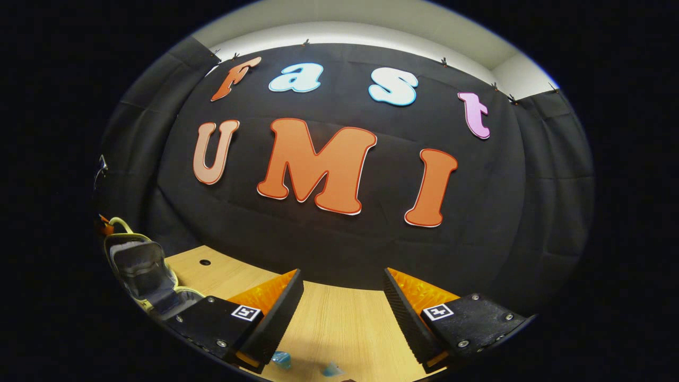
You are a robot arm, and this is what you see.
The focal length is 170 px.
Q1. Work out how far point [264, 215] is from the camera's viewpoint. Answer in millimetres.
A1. approx. 549 millimetres

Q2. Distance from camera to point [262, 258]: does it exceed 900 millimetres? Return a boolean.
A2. false

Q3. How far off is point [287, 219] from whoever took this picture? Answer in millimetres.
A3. approx. 550 millimetres

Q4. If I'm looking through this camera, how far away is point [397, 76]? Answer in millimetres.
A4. approx. 485 millimetres

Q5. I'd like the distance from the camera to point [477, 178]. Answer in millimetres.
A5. approx. 502 millimetres

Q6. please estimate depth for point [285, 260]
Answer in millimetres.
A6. approx. 578 millimetres

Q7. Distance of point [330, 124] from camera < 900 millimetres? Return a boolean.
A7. true

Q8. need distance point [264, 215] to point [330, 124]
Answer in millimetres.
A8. approx. 411 millimetres

